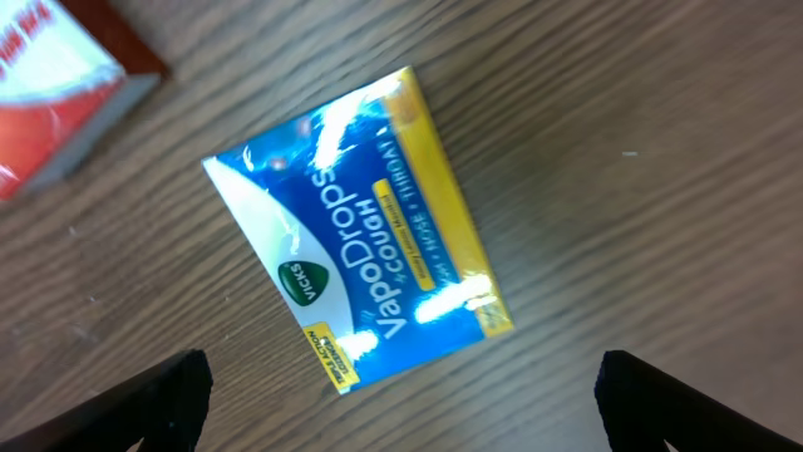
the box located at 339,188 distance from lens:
6 inches
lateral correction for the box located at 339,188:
Left
